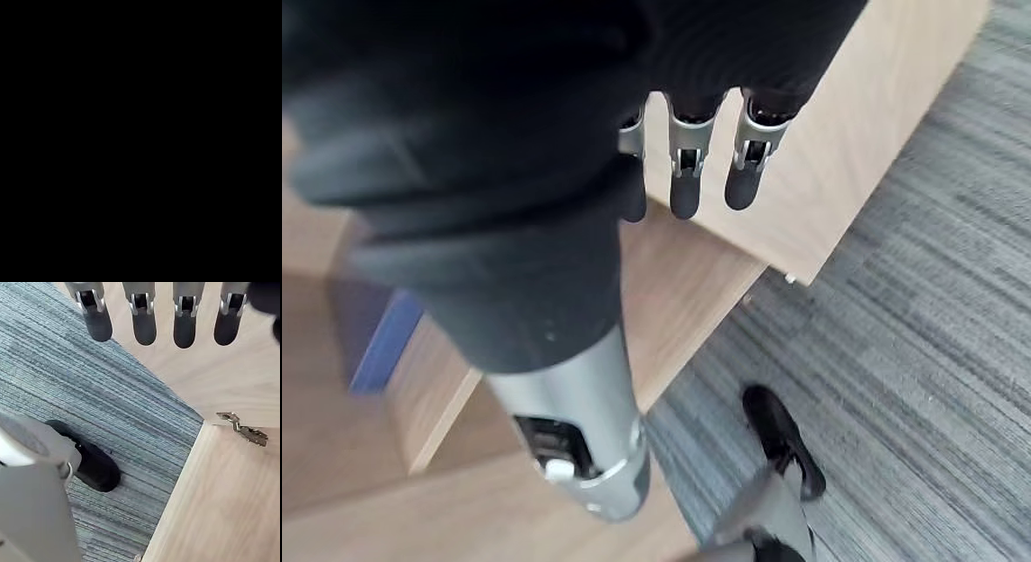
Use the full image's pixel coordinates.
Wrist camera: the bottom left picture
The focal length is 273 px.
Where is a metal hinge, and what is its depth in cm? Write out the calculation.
Pixel: (243, 430)
Endpoints: (218, 412), (266, 443)
Span in the image = √((266 − 218)² + (443 − 412)²) = 57 px
Real span ≈ 10.5 cm
Depth = focal length × real span ÷ span in the image = 273 × 10.5 ÷ 57 = 50.3 cm
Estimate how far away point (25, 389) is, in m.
0.536
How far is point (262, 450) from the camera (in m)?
0.612
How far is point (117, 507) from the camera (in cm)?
57.6
